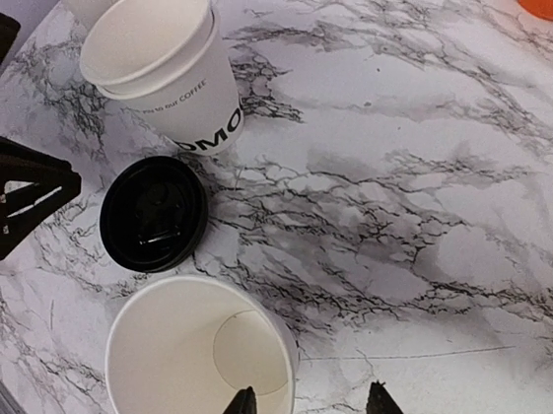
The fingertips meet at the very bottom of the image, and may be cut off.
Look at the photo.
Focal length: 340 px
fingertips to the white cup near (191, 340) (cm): 13
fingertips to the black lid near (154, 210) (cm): 21
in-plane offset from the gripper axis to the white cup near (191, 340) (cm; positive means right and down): -7, 6
